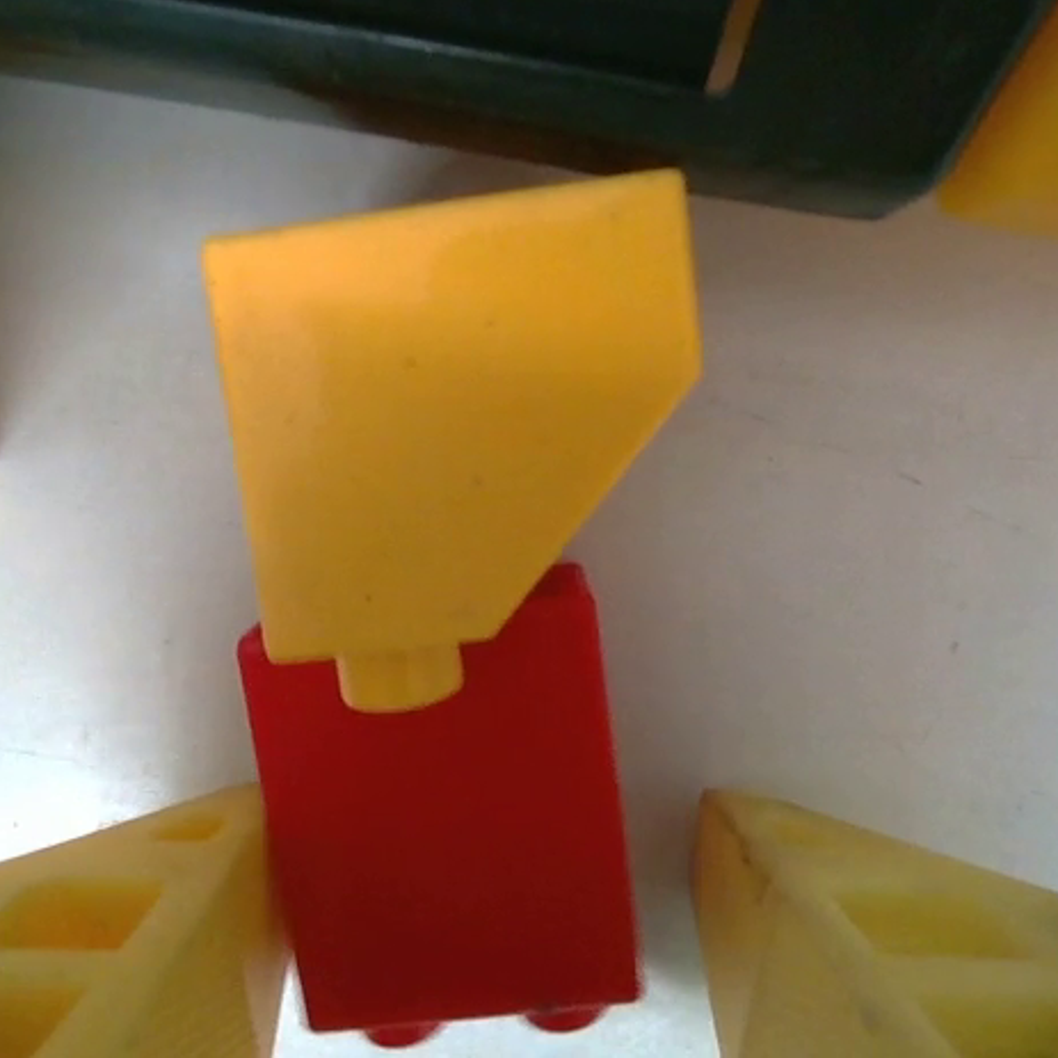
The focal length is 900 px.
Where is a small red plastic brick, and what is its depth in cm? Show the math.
Pixel: (442, 842)
Edges: (267, 840), (618, 787)
Size in the image = sqrt((618 - 267)^2 + (840 - 787)^2) = 355 px
Physical size: about 3.1 cm
Depth = focal length * physical size / size in the image = 900 * 3.1 / 355 = 7.9 cm
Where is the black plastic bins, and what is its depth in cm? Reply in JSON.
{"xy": [442, 62], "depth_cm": 5.5}
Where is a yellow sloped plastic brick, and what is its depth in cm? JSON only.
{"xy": [442, 396], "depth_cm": 5.8}
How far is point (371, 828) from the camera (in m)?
0.078
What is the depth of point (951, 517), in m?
0.089
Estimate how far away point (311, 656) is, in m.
0.062
